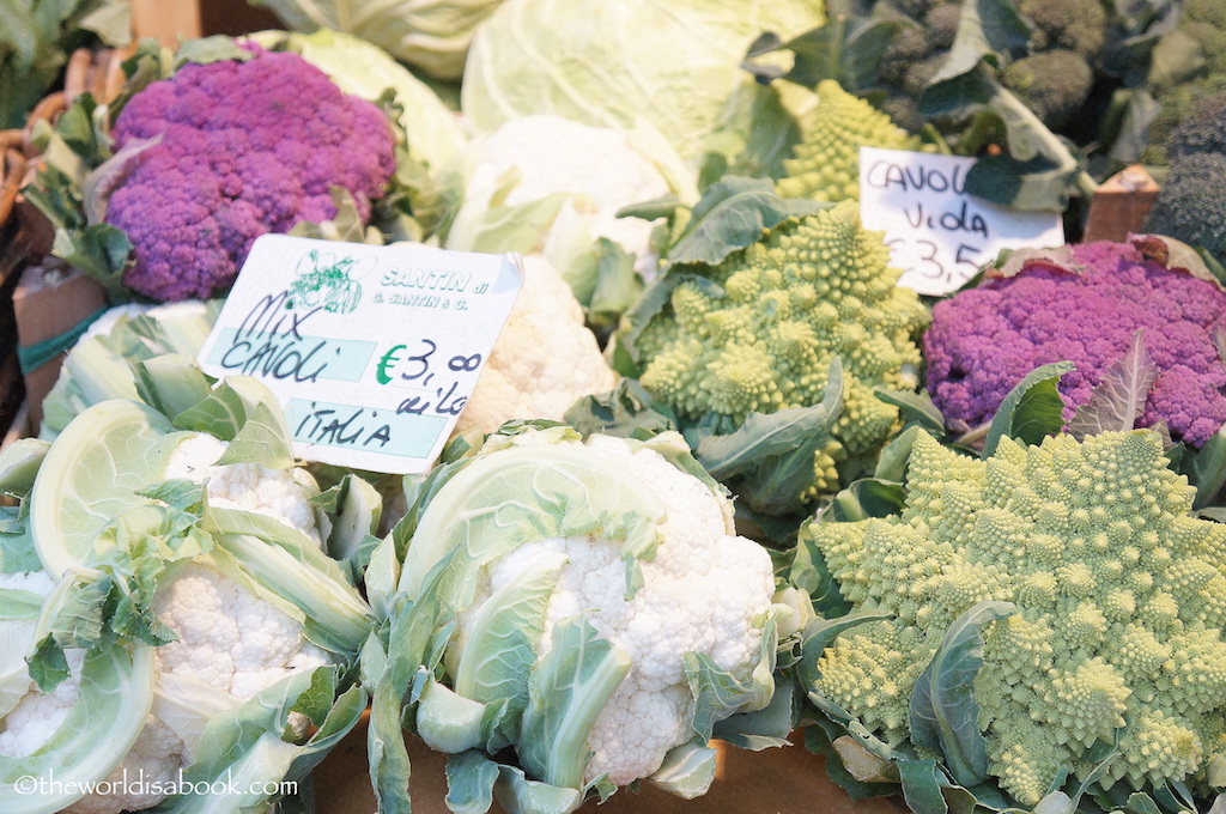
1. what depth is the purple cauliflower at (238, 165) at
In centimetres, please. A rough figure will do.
69 cm
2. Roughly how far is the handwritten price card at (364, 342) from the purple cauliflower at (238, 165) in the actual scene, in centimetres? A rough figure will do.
16 cm
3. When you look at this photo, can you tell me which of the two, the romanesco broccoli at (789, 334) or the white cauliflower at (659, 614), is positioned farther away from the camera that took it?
the romanesco broccoli
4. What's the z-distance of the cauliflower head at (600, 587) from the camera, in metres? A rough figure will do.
0.51 m
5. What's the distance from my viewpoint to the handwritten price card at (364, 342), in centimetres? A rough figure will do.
61 cm
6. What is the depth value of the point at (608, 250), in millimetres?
703 mm
